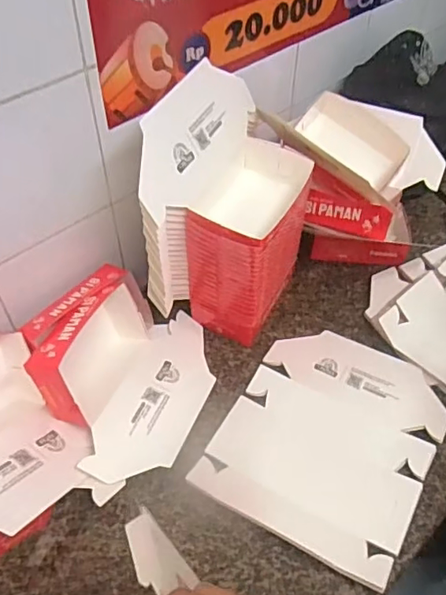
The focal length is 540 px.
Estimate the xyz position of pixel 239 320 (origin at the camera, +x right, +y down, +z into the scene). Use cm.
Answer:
(2.7, 3.7, 85.8)

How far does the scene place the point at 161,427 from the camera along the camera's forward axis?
0.781 meters

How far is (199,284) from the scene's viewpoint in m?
0.878

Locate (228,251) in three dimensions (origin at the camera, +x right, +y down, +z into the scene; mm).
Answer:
(9, -63, 765)

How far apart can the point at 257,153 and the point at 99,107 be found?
248 millimetres

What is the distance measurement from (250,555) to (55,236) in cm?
51.1

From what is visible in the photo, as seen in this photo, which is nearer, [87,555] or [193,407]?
[87,555]

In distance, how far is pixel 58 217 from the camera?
2.535 feet

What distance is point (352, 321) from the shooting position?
3.093ft

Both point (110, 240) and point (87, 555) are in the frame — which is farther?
point (110, 240)

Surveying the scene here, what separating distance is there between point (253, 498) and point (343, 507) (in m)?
0.125

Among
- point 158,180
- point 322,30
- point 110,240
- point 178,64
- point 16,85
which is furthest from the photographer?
point 322,30

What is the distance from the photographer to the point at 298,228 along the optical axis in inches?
34.59

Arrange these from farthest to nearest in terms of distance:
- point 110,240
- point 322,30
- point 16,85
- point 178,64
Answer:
1. point 322,30
2. point 110,240
3. point 178,64
4. point 16,85

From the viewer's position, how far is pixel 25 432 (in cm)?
73.7

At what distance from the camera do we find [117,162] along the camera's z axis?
0.795 meters

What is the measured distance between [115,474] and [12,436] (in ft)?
0.478

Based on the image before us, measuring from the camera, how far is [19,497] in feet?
2.136

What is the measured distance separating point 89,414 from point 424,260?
0.662 meters

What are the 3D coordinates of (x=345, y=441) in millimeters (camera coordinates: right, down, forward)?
(184, 216, 796)

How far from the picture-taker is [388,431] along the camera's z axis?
789mm

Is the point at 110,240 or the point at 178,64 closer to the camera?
the point at 178,64

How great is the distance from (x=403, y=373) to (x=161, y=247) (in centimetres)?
42.1
